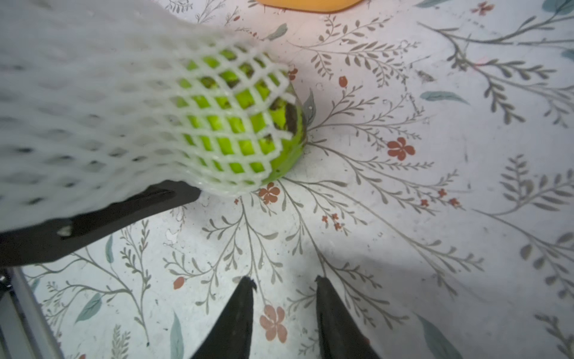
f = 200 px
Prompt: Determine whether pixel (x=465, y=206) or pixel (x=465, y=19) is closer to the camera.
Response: pixel (x=465, y=206)

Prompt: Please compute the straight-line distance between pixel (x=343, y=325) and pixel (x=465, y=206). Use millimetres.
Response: 90

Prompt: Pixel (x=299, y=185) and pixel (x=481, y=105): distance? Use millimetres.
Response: 115

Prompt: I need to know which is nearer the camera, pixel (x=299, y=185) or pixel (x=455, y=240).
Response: pixel (x=455, y=240)

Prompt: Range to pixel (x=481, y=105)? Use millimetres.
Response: 115

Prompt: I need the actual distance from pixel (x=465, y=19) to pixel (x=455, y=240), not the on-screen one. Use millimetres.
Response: 135

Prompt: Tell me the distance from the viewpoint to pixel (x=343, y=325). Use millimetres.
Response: 66

